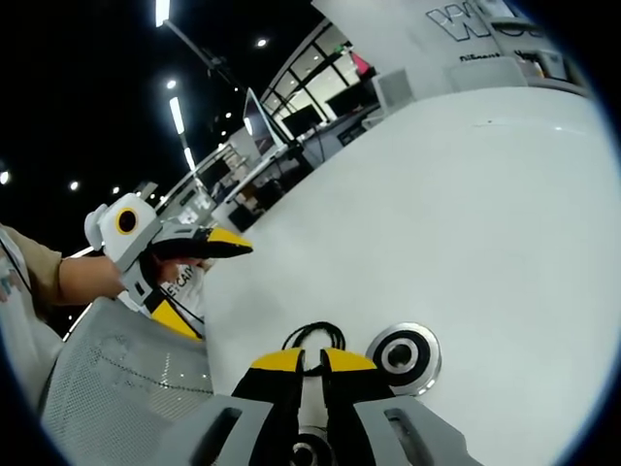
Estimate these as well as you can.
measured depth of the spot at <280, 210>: 48.9cm
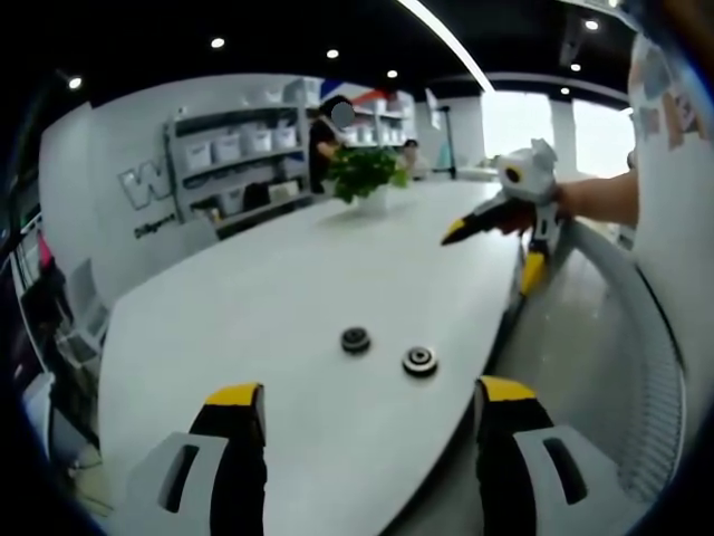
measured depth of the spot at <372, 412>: 23.6cm
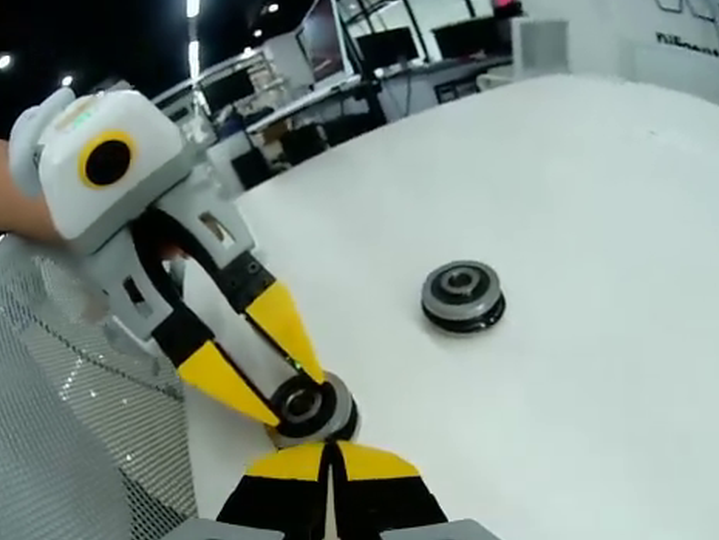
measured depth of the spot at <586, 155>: 28.2cm
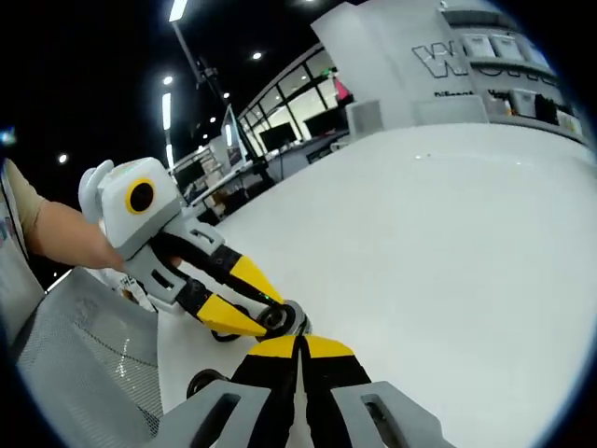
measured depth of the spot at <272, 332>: 12.7cm
